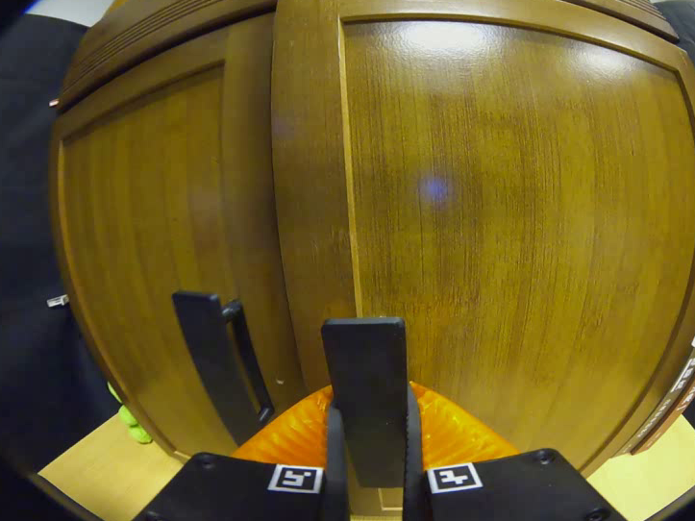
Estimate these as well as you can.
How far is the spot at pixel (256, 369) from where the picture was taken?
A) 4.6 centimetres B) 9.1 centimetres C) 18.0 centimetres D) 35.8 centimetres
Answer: C) 18.0 centimetres
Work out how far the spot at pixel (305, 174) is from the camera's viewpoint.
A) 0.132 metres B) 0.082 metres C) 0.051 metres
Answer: A) 0.132 metres
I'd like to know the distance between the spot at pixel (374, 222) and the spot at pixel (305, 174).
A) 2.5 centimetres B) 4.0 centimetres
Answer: B) 4.0 centimetres
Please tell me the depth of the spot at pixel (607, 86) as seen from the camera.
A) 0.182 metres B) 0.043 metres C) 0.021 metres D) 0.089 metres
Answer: D) 0.089 metres
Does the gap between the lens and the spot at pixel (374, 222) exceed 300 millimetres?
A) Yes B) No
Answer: B) No
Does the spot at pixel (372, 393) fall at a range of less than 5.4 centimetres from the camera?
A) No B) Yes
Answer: A) No
